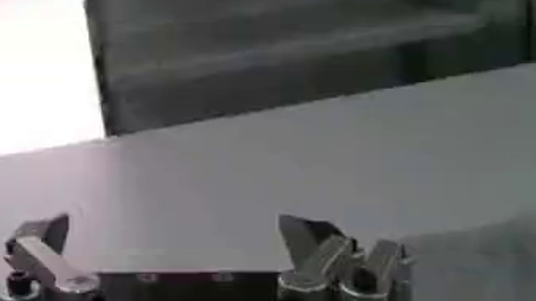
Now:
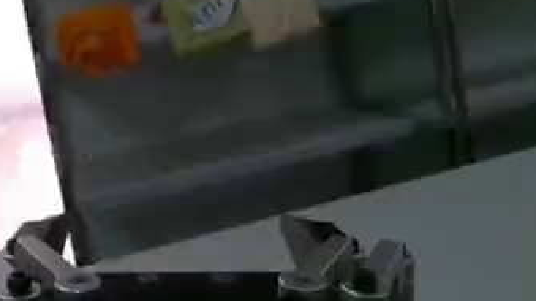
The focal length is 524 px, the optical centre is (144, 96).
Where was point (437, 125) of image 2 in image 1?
[512, 23]
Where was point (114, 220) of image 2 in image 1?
[146, 102]
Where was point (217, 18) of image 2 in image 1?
out of view
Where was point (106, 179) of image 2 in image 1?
[142, 57]
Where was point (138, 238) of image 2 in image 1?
[169, 121]
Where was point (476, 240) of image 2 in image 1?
out of view
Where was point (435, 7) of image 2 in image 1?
out of view
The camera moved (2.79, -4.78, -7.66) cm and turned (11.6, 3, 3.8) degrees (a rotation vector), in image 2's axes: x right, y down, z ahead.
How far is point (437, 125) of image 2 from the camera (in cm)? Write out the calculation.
Match in image 1: (512, 23)
Lens distortion: small
With the camera's turn undone = (512, 23) rotated by (-11.6, -3, -3.8) degrees = (467, 108)
Disparity in x = 467 − 437 = 30 px
Pixels from centre = 467 − 144 = 323 px
Depth = (focal length × move right − pixels from centre × move ahead) ÷ disparity = (524 × 2.79 − 323 × (-7.66)) ÷ 30 = (1461.96 − (-2474.18)) ÷ 30 = 3936.14 ÷ 30 = 131.2 cm
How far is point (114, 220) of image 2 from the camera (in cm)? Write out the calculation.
Match in image 1: (146, 102)
Lens distortion: small
With the camera's turn undone = (146, 102) rotated by (-11.6, -3, -3.8) degrees = (122, 211)
Disparity in y = 211 − 220 = -9 px, too small to triangulate
Estimated depth ≈ 157.8 cm
